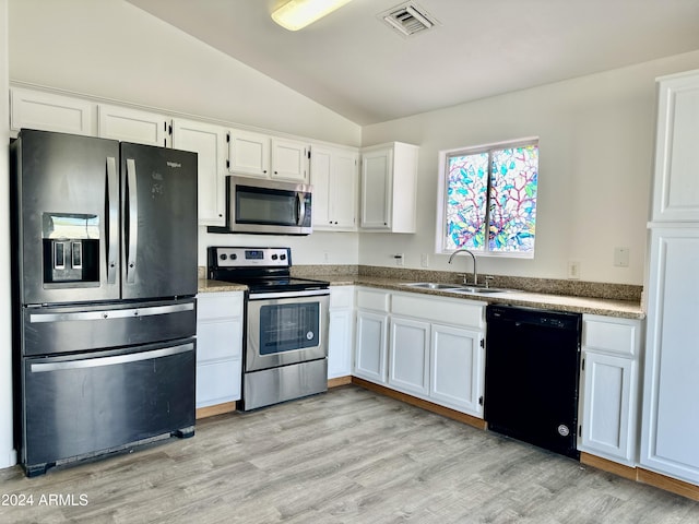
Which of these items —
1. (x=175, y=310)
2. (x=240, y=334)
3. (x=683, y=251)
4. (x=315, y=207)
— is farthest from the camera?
(x=315, y=207)

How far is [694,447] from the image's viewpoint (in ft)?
7.67

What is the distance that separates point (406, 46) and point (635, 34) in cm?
138

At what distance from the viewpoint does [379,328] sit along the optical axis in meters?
3.88

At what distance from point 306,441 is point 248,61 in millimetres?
3045

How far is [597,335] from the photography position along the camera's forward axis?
8.61ft

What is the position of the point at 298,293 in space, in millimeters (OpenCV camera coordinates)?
(-389, 238, 3607)

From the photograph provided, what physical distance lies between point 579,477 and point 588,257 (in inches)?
55.4

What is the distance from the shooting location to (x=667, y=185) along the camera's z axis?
7.91 ft

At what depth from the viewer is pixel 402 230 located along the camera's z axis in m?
4.26

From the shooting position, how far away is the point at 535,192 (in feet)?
11.6

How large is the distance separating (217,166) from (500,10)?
2170 millimetres

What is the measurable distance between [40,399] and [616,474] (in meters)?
3.10

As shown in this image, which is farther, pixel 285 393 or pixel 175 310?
pixel 285 393

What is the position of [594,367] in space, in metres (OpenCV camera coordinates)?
(1.37, 0.59, 2.63)

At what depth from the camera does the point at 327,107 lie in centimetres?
457

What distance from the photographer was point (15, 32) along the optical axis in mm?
3027

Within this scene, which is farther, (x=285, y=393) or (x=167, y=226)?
(x=285, y=393)

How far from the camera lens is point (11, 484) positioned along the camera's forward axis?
2336 mm

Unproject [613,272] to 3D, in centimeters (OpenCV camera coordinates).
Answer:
(172, 7, 307)

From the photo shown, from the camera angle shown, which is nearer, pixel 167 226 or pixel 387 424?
pixel 167 226

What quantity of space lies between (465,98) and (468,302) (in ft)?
5.69

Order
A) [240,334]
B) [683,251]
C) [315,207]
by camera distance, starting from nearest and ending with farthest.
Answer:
[683,251] < [240,334] < [315,207]
